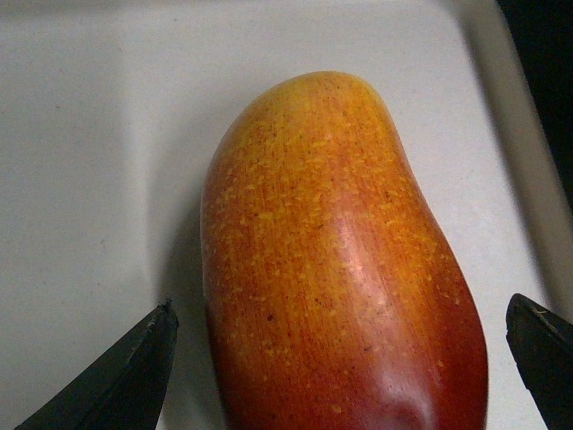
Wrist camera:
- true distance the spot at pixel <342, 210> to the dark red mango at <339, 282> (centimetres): 1.4
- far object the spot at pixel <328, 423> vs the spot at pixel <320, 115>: spot at pixel <320, 115>
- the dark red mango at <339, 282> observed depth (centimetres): 7.1
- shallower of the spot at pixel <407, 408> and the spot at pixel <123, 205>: spot at pixel <407, 408>
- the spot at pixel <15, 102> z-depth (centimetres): 13.2
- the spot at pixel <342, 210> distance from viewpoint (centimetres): 7.6
